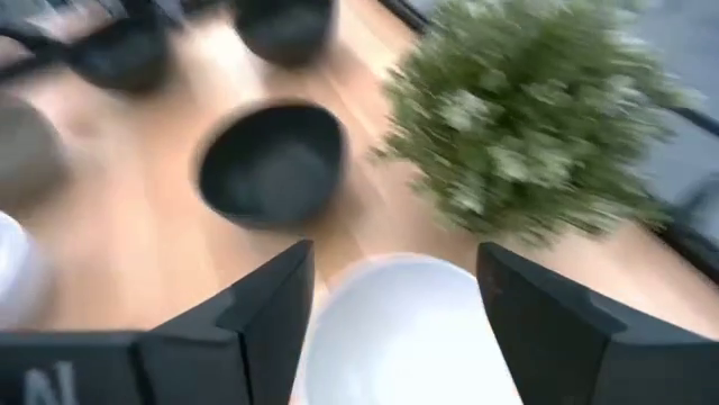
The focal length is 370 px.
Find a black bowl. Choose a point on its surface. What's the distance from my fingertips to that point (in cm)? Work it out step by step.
Where the fingertips would meet: at (393, 263), depth ≈ 10.9 cm
Black bowl: at (126, 71), depth ≈ 48.2 cm
Forward = object depth - fingertip depth = 48.2 - 10.9 = 37.3 cm
Right of the fingertips ≈ -32.0 cm
Down from the fingertips ≈ -19.3 cm
Total distance = √(forward² + right² + down²) = √(37.3² + (-32.0)² + (-19.3)²) = 52.8 cm
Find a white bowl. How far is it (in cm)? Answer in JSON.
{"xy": [402, 349], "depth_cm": 30.0}
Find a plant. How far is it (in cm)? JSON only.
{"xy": [528, 89], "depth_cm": 20.0}
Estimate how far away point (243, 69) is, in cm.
54.8
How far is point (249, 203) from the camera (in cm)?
38.5
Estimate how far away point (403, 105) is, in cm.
24.0
